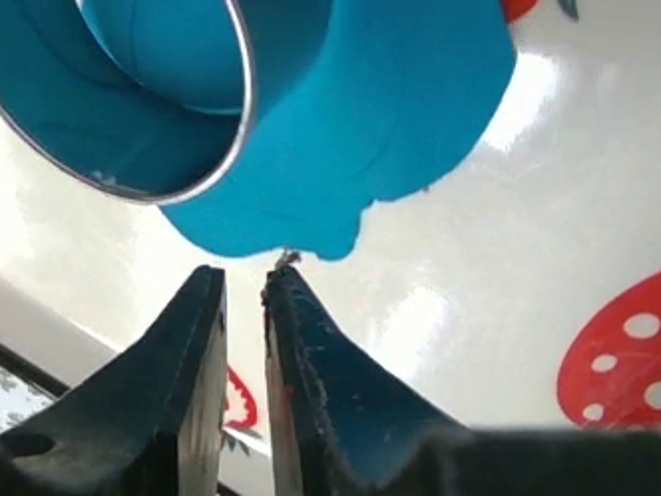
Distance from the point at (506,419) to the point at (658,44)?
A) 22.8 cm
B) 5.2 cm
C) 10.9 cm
C) 10.9 cm
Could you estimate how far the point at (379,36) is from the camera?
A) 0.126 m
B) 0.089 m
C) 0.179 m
C) 0.179 m
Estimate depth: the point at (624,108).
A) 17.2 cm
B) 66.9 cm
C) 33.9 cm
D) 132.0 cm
A) 17.2 cm
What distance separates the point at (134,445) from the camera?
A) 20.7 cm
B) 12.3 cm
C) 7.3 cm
C) 7.3 cm
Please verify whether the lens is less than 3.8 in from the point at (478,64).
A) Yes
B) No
B) No
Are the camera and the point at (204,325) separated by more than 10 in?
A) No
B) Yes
A) No
